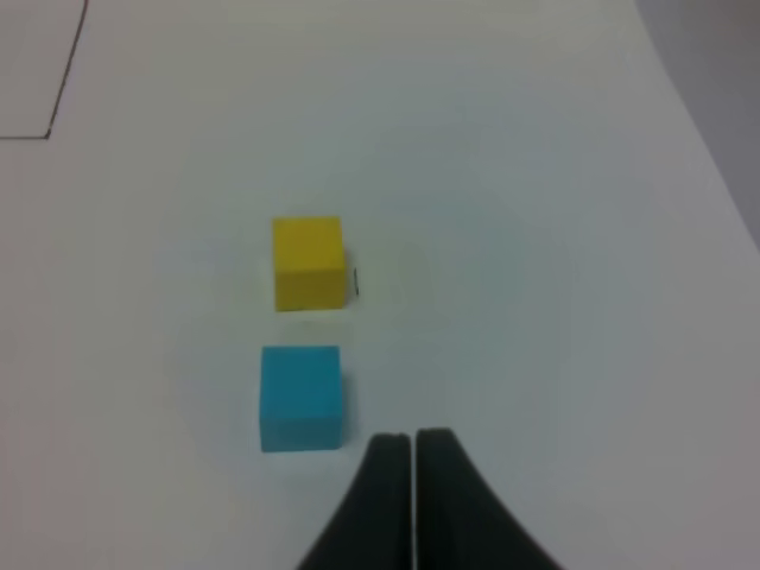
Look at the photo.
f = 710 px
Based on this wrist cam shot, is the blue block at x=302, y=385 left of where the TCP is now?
Yes
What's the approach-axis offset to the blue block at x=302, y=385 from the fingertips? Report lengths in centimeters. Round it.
Roughly 20 centimeters
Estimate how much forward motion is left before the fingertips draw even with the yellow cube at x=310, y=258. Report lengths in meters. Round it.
Roughly 0.27 meters
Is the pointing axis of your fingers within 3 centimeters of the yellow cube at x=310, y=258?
No
